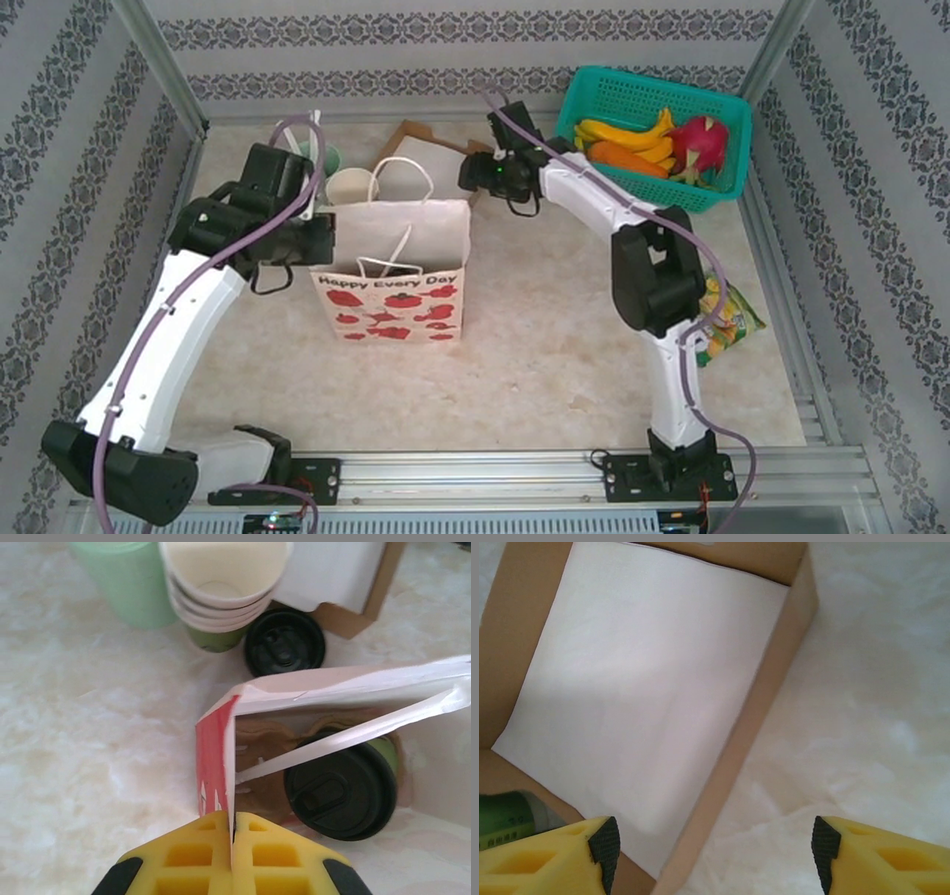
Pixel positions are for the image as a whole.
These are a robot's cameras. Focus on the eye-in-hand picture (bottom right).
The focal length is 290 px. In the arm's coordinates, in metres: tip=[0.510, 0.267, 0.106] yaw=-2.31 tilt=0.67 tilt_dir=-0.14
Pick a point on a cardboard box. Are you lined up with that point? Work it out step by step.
Cardboard box: at (773, 688)
Spot straight below the gripper: (776, 791)
Gap right in the picture ≈ 0.003 m
Gap up in the picture ≈ 0.060 m
Picture right, in the arm's axes = (cos(yaw), sin(yaw)) = (cos(-2.31), sin(-2.31)) = (-0.674, -0.739)
Picture up, in the arm's axes = (-sin(yaw), cos(yaw)) = (0.739, -0.674)
Move = gap right × picture right + gap up × picture up = 0.003 × (-0.674, -0.739) + 0.060 × (0.739, -0.674) = (0.042, -0.043) m
Goal = tip + move = (0.510, 0.267) + (0.042, -0.043) = (0.552, 0.224) m
Distance to move = √(0.042² + (-0.043)²) = 0.060 m
Lined up (within 0.02 m)? 0.060 ≥ 0.02, so no
